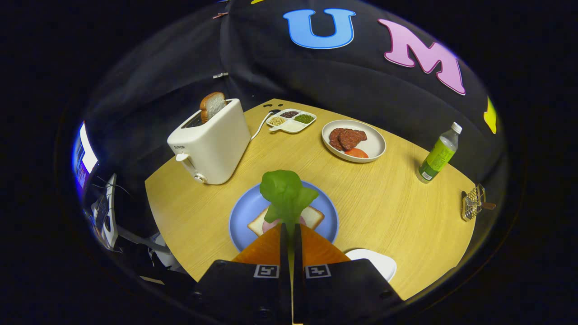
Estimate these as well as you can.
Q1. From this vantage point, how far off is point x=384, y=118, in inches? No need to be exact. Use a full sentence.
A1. The range from the camera to point x=384, y=118 is 19 in.

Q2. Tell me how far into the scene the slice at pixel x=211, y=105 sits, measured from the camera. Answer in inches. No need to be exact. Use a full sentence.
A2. The camera is separated from the slice at pixel x=211, y=105 by 11 in.

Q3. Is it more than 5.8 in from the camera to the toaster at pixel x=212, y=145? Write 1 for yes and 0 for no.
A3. 1

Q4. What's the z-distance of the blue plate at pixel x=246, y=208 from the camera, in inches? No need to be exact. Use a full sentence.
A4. The camera depth at the blue plate at pixel x=246, y=208 is 11 in.

